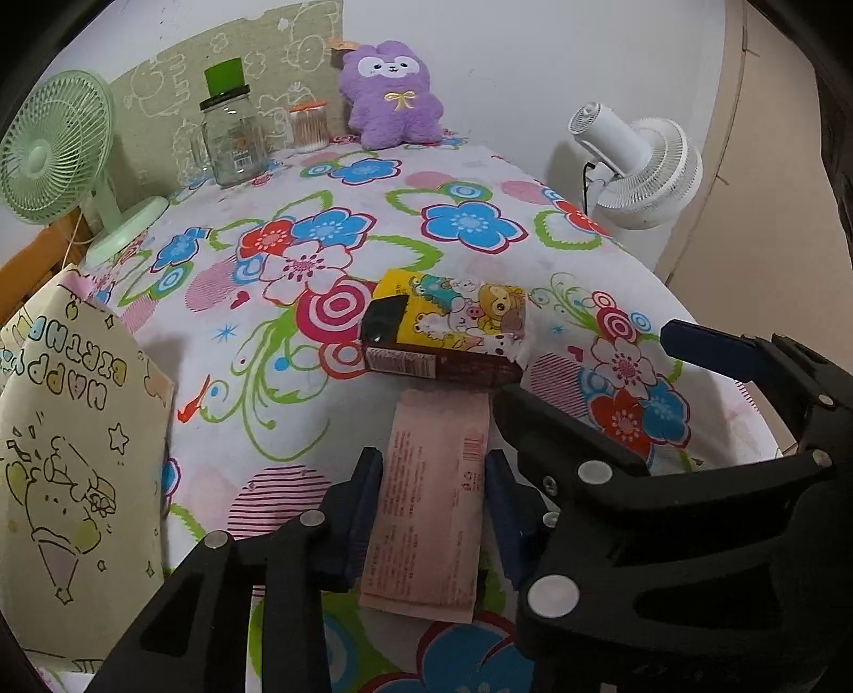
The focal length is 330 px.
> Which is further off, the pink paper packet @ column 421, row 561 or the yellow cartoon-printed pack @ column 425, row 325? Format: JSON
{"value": "yellow cartoon-printed pack"}
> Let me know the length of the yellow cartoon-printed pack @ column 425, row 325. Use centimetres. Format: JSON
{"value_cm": 7.1}
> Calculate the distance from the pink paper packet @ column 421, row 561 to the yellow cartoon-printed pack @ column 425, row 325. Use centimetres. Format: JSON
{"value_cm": 9.4}
